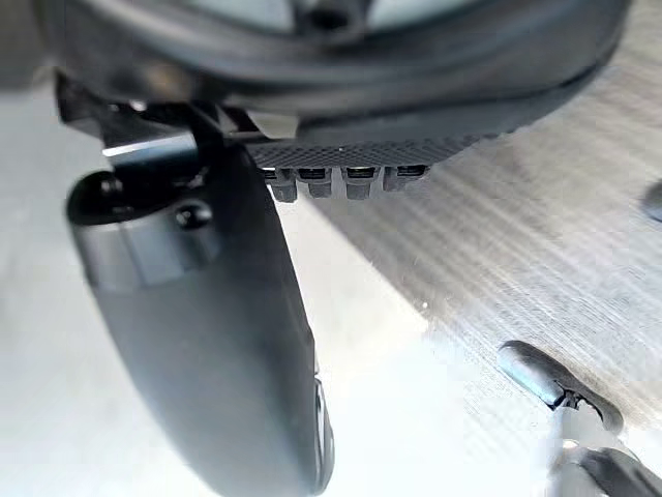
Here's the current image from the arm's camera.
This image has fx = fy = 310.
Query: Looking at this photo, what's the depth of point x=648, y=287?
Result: 504 millimeters
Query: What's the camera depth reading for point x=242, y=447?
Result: 66 millimeters
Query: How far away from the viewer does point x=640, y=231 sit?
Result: 505 millimeters
